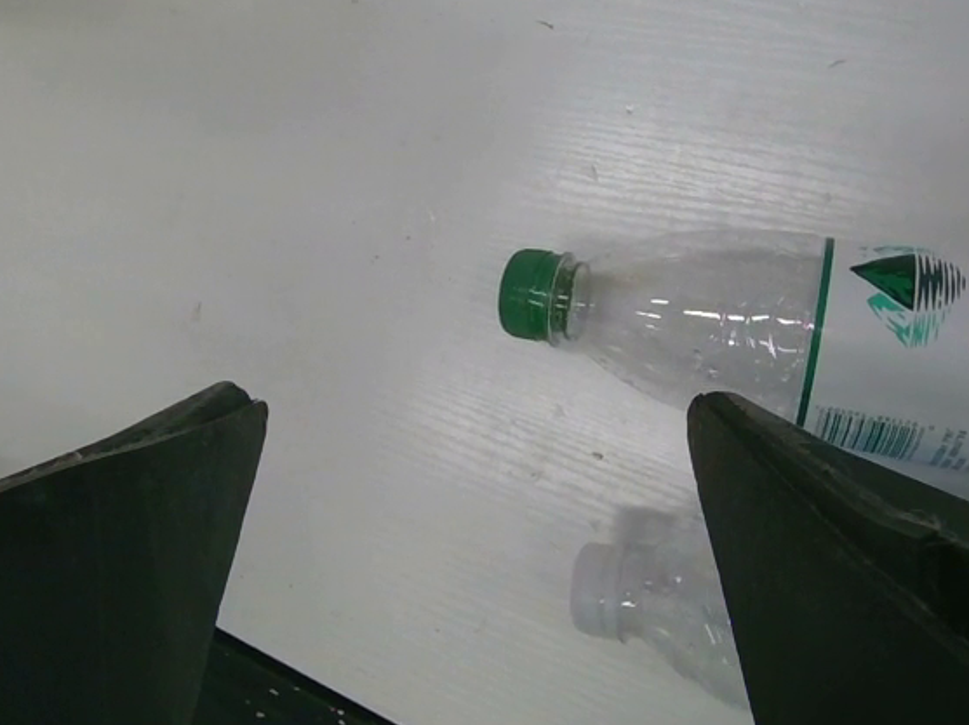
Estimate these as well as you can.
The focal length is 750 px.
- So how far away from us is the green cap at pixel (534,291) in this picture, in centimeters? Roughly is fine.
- 25cm
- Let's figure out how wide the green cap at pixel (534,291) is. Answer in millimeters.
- 23mm
